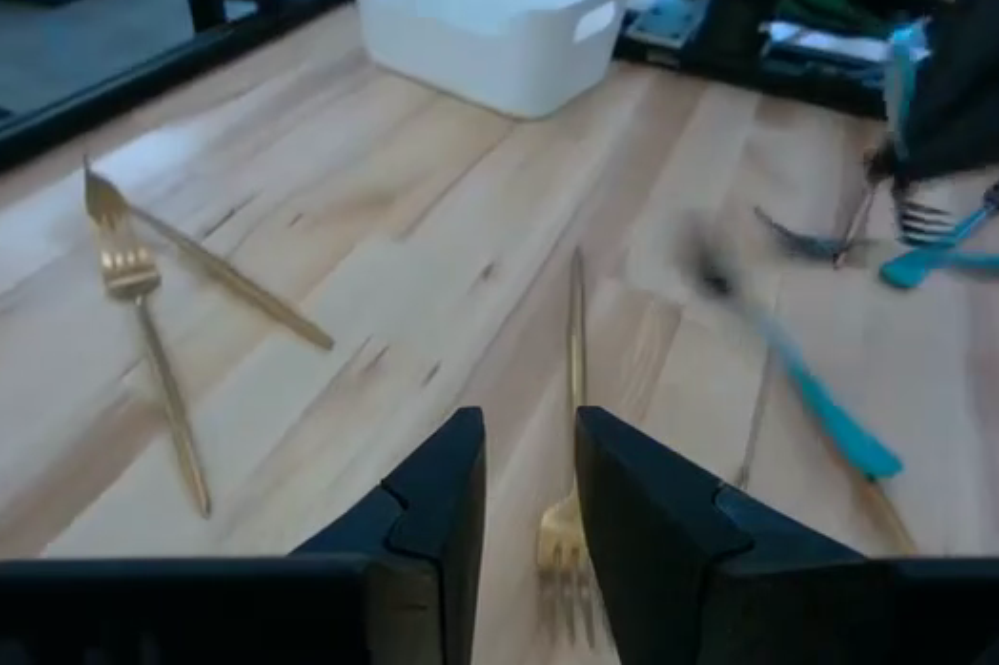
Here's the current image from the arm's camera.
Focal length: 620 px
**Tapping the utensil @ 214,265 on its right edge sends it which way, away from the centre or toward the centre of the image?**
Away from the centre

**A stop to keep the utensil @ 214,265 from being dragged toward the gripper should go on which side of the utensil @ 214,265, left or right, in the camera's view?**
Right

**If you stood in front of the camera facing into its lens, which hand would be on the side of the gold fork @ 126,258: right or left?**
Right

